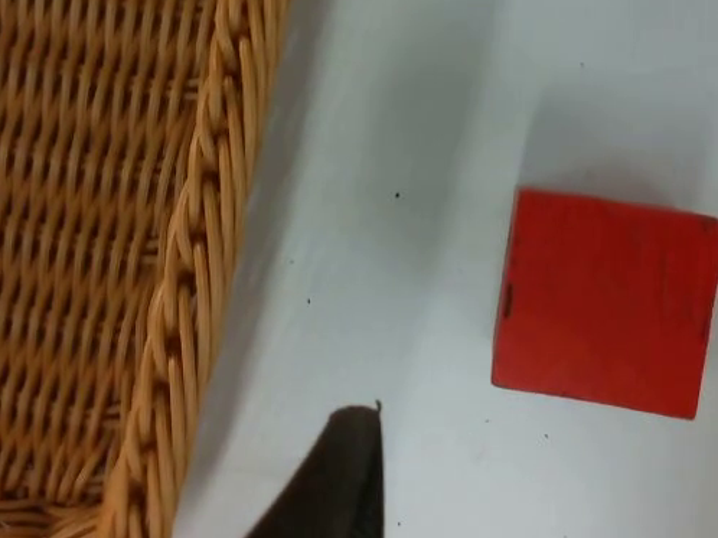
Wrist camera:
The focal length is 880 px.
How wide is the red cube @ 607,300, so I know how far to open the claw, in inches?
1.9in
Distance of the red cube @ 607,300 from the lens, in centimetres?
20.9cm
